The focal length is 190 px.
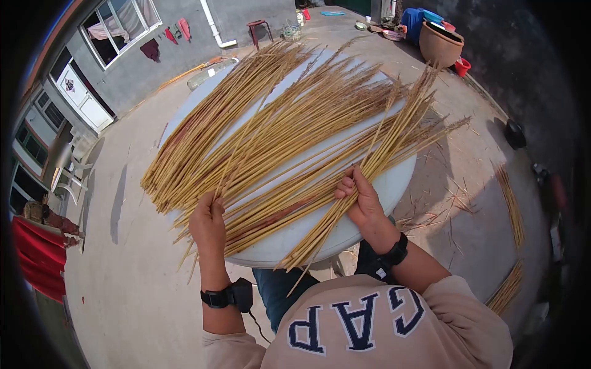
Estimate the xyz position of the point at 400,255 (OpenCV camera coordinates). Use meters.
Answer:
(0.198, 0.140, 0.304)

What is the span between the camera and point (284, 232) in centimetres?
39.6

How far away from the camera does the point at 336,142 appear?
45.6 centimetres

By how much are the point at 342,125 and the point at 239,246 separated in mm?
385

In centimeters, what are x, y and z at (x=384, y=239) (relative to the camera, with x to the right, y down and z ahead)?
(16.7, 10.8, 32.0)

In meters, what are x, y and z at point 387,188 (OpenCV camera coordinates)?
(0.206, 0.013, 0.394)

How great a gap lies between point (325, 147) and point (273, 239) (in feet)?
0.810

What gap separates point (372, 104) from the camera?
48.3 centimetres

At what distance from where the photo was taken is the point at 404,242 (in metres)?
0.312

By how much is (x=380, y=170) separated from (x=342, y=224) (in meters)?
0.141

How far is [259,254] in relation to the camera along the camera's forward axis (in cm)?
38.8

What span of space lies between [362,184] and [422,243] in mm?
977

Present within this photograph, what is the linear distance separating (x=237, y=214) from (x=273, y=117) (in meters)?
0.288

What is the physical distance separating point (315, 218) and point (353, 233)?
0.089 metres

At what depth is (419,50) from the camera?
1.987 metres

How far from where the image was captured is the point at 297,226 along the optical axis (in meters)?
0.399

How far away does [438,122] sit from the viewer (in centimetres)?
45.9

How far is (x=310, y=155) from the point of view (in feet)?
1.471
